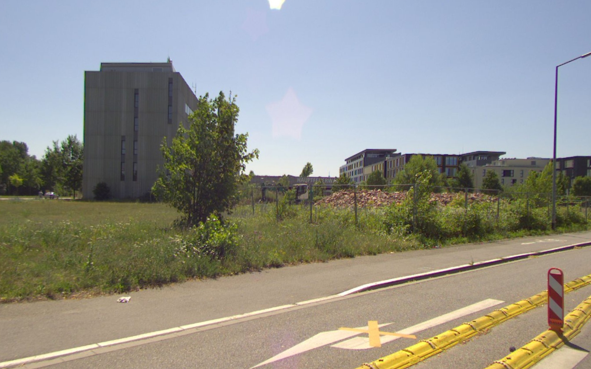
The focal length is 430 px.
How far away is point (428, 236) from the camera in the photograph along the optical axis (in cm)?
1501

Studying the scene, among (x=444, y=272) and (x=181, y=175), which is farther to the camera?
(x=181, y=175)

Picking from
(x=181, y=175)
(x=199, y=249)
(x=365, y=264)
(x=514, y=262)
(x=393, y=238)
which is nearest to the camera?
(x=199, y=249)

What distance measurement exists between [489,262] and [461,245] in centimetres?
347

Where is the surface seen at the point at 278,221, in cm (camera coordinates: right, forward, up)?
(-82, 2044, -168)

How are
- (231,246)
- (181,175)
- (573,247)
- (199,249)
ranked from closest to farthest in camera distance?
(199,249), (231,246), (181,175), (573,247)

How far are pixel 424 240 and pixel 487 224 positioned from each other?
5.56 m

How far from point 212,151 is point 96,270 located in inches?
400

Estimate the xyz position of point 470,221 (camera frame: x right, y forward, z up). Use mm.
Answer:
(6695, 17471, -1385)

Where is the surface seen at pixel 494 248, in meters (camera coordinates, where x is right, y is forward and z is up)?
(6.18, 14.20, -1.94)

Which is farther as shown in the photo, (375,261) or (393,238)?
(393,238)

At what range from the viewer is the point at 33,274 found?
6.71m

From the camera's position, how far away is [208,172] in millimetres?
15855

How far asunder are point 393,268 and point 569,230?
64.4 ft

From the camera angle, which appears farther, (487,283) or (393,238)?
(393,238)

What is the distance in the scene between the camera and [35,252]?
912cm

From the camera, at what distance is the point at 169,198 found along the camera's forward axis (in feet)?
51.9

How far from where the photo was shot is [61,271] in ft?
23.5

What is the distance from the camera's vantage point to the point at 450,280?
867 cm

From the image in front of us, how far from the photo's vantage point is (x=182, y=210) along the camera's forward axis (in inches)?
637

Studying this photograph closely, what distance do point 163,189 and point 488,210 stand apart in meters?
13.8

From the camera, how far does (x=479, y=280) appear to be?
877cm

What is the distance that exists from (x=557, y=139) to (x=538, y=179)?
37880 mm
